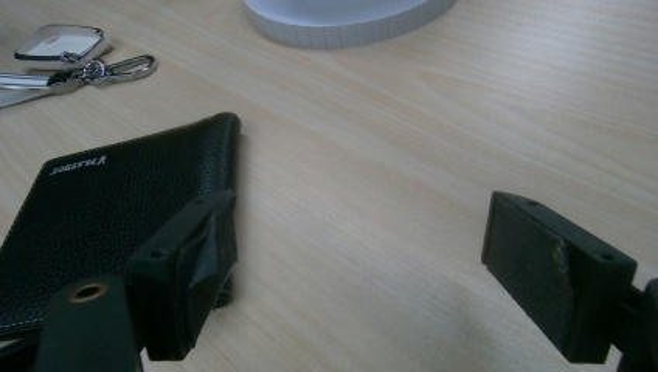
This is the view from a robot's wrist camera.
From where the picture was taken, the spot at 351,110 is about 0.187 meters away.
From where the picture was taken, the spot at 159,25 is about 0.267 meters away.
From where the picture was taken, the spot at 309,189 is about 0.163 meters away.
